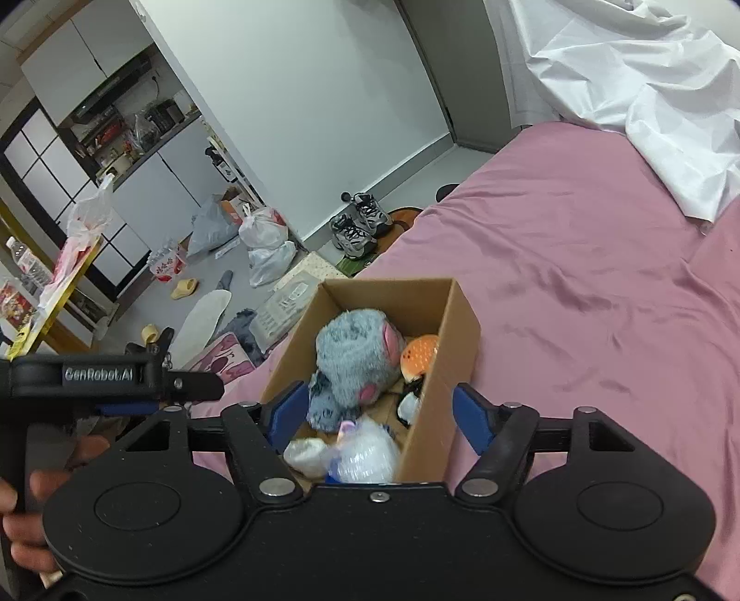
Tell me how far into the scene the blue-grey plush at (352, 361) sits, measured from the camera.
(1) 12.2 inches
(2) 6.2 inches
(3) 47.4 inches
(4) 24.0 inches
1
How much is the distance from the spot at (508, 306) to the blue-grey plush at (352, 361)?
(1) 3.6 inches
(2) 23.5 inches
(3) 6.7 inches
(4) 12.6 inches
3
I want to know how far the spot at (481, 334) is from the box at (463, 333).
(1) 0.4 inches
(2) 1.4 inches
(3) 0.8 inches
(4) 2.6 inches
4
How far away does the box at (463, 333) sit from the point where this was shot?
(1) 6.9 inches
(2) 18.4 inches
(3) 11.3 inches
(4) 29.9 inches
3
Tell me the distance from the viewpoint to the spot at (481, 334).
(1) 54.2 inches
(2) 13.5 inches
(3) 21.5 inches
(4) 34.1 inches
2
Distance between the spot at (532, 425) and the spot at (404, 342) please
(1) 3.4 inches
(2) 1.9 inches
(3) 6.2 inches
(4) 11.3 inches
4
